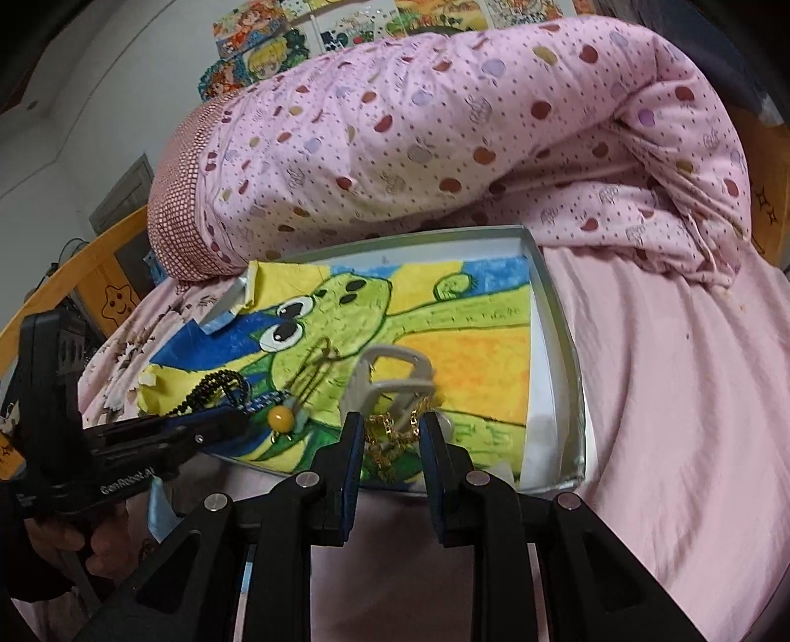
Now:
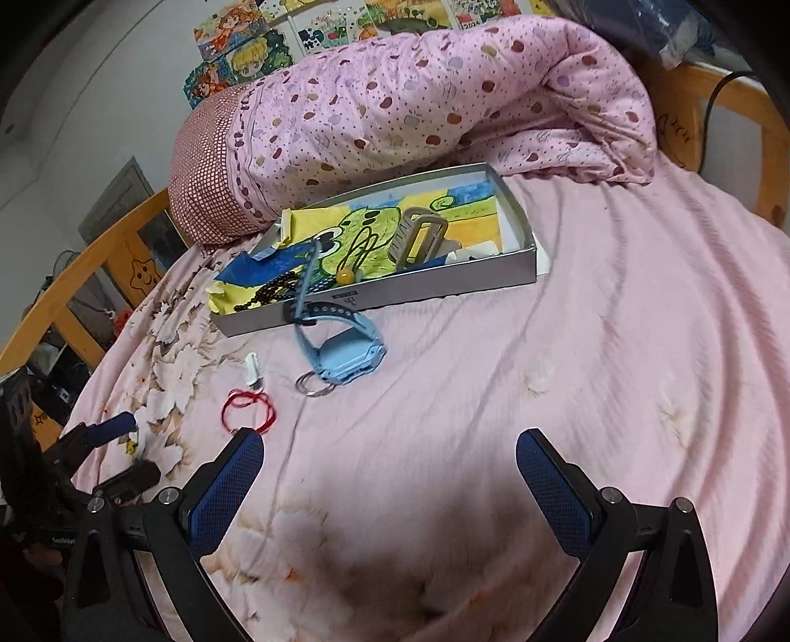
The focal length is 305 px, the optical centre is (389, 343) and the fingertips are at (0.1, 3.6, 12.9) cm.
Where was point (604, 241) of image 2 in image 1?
[683, 426]
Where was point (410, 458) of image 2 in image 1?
out of view
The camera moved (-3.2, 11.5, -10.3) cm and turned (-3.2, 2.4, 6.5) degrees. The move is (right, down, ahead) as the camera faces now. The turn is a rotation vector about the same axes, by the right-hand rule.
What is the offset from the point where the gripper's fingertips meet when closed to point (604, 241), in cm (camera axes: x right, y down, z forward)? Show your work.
Same point in image 1: (683, 426)
Lens distortion: too large to triangulate
Estimated depth ≈ 21.5 cm
Right of the camera ≈ 19.5 cm
Down from the camera ≈ -9.4 cm
From the fingertips = (right, down, depth) − fingertips = (19.5, -9.4, 21.5) − (0.1, 3.6, 12.9) = (19.4, -13.0, 8.6) cm
Is that point where the fingertips would close? no
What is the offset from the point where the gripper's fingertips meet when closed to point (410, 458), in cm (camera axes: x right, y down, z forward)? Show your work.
Same point in image 1: out of view, so can't triangulate
Estimated depth ≈ 16.5 cm
Right of the camera ≈ 1.2 cm
Down from the camera ≈ 6.5 cm
From the fingertips = (right, down, depth) − fingertips = (1.2, 6.5, 16.5) − (0.1, 3.6, 12.9) = (1.1, 2.9, 3.6) cm
Is that point where the fingertips would close? no
